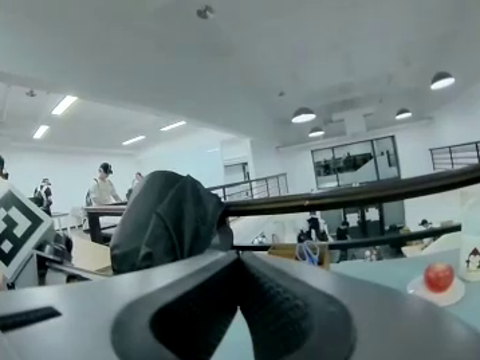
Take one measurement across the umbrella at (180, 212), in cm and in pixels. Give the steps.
Real size ≈ 12.3 cm
Opposite edges: (117, 227), (225, 203)
Size in the image = √((225 − 117)² + (227 − 203)²) = 111 px
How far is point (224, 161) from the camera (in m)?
5.472
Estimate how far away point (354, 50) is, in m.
3.540
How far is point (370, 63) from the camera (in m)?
3.918
